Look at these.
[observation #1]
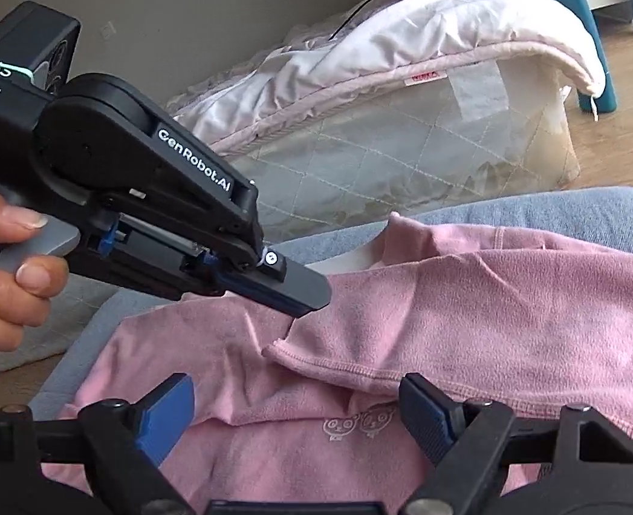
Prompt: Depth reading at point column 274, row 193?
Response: 0.492 m, roughly.

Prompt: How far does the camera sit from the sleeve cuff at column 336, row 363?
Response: Approximately 0.218 m.

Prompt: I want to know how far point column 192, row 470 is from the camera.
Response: Looks like 0.207 m.

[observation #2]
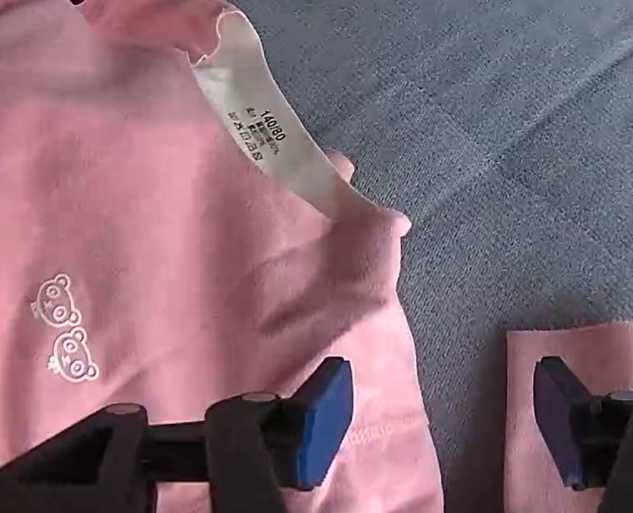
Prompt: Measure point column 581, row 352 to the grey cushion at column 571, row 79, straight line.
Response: My estimate is 0.150 m.

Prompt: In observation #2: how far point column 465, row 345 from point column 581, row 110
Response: It's about 0.137 m.

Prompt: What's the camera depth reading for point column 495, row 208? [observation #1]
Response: 0.294 m from the camera.

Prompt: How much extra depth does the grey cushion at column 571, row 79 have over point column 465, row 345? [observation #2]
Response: Close to 0.055 m.

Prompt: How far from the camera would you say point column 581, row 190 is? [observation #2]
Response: It's roughly 0.258 m from the lens.

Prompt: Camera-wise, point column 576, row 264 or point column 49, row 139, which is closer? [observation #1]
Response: Point column 49, row 139 is in front.

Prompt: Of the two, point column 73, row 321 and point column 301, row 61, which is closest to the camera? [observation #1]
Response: Point column 301, row 61 is closest.

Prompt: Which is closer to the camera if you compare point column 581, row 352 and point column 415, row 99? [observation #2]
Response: Point column 581, row 352 is closer to the camera.

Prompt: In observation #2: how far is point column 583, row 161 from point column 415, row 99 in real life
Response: It's about 0.087 m.

